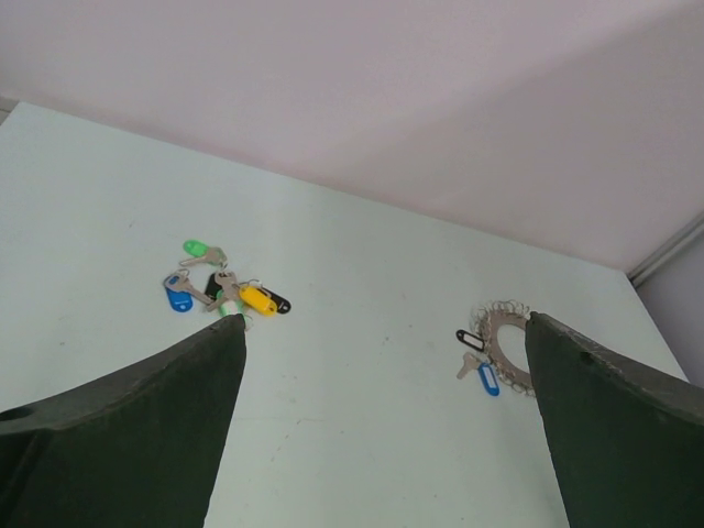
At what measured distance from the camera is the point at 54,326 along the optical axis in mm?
462

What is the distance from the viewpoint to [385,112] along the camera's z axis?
681 mm

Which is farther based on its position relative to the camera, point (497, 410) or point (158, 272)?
point (497, 410)

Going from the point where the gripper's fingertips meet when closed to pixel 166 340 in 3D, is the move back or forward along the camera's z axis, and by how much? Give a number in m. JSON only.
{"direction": "forward", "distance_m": 0.345}

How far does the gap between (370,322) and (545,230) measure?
18.12 inches

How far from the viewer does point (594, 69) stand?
0.644 meters

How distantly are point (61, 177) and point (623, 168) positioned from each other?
0.835 meters

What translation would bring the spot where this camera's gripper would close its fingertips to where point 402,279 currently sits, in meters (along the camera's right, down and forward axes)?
(0.064, 0.004, 0.541)

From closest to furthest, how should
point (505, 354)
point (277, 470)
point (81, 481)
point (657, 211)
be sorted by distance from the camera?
point (81, 481) → point (277, 470) → point (505, 354) → point (657, 211)

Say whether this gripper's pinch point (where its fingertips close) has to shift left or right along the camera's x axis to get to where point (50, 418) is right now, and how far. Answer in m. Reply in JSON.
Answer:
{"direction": "left", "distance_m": 0.055}

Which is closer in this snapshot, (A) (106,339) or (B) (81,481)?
(B) (81,481)

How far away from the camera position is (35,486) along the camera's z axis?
0.064m

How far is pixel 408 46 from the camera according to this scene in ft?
2.002

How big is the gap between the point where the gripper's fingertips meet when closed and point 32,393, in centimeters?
39.8

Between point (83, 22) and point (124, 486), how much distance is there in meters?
0.646

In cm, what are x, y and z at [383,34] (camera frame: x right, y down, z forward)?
(4.1, -29.1, 59.8)

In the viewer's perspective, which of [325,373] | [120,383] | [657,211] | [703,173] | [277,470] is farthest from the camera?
[657,211]

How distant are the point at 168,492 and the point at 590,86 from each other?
2.456 ft

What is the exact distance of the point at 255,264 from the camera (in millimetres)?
605

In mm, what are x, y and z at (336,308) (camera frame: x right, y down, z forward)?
(-19, 57, 607)

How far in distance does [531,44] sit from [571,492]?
0.642 meters

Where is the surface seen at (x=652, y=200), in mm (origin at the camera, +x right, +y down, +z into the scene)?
(565, -119, 840)

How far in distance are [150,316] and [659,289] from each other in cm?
97.3

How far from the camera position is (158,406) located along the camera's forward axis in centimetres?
9.6

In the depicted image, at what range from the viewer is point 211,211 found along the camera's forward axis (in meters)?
0.634

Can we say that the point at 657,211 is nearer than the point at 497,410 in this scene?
No

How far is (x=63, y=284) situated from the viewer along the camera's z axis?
49.2 cm
